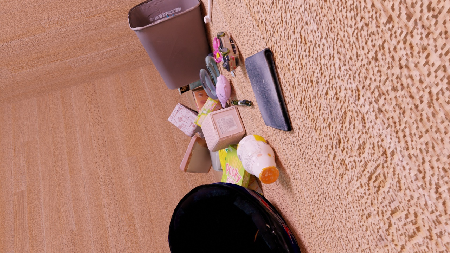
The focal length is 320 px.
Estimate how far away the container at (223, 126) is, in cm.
84.3
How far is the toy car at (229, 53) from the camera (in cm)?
62.9
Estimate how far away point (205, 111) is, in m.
0.943
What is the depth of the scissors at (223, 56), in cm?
74.7
